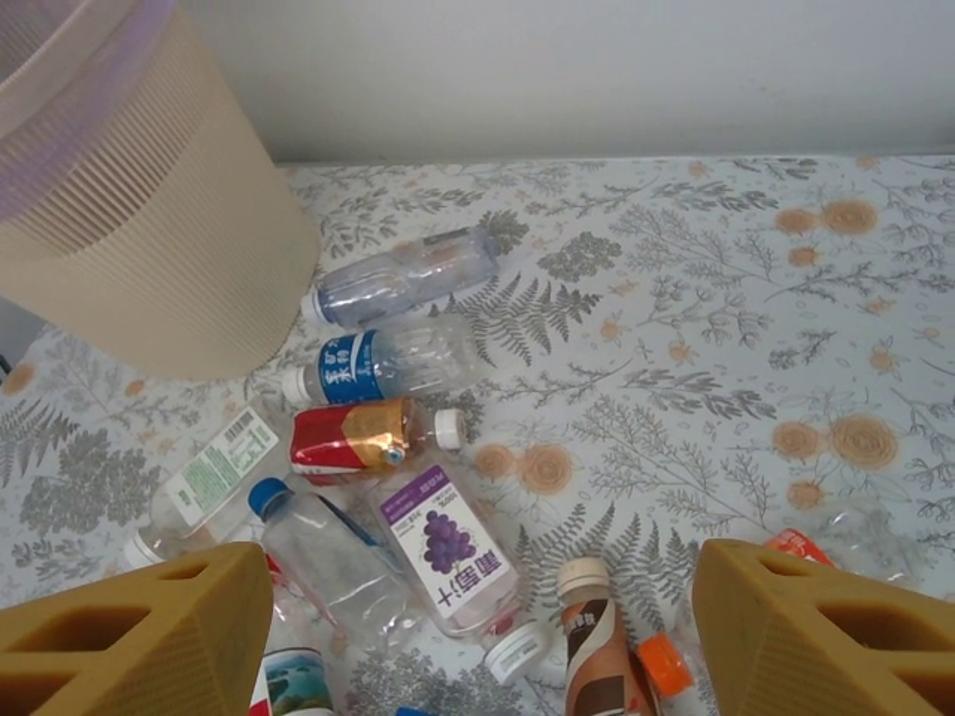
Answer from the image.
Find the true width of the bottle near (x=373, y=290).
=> 53 millimetres
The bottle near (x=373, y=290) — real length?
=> 184 millimetres
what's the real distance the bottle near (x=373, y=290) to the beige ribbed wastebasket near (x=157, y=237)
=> 173 millimetres
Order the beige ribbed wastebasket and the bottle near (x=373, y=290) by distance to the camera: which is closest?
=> the beige ribbed wastebasket
